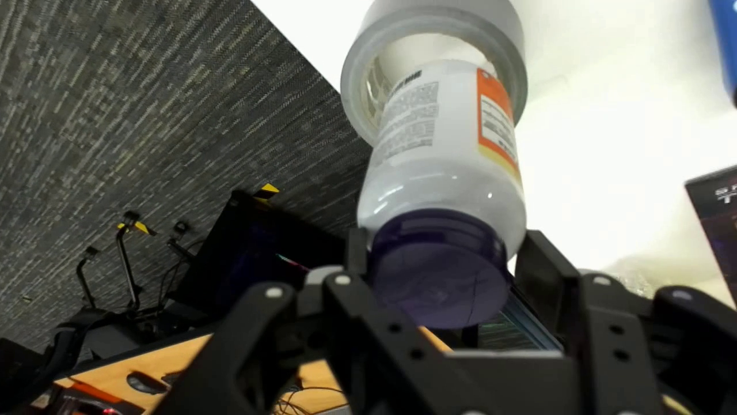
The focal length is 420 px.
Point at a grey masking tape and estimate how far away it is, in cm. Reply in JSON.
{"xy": [482, 22], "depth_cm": 20.1}
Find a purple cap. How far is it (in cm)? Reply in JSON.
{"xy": [439, 274], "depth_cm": 13.9}
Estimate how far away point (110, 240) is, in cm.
220.1
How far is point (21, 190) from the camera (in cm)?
203.8
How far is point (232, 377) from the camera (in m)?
0.085
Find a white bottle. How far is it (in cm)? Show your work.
Position in the image: (441, 203)
Endpoints: (359, 205), (521, 184)
Size in the image = sqrt((521 - 359)**2 + (205 - 184)**2) = 163 px
True size ~ 5.9 cm
Distance from the camera = focal length * true size / size in the image = 420 * 5.9 / 163 = 15.2 cm
